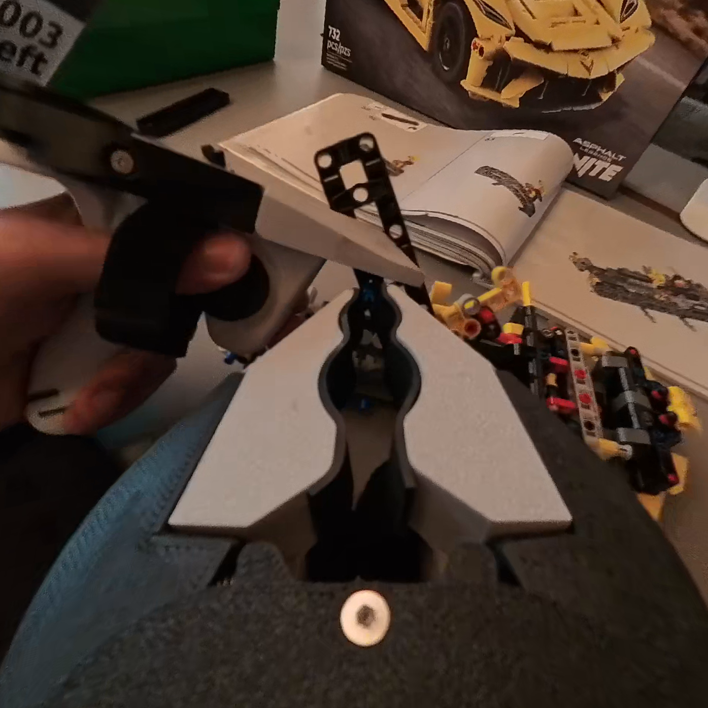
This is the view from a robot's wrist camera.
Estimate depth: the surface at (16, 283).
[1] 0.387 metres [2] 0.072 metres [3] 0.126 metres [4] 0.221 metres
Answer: 3
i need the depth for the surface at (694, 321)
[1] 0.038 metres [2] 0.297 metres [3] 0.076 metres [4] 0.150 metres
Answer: 2
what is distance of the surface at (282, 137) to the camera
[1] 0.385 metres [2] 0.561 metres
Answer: 1
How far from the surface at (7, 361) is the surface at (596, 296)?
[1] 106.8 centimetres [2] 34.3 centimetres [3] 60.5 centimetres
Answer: 2
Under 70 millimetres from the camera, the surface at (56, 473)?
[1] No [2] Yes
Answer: 1
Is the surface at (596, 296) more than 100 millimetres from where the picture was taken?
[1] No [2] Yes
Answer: 2
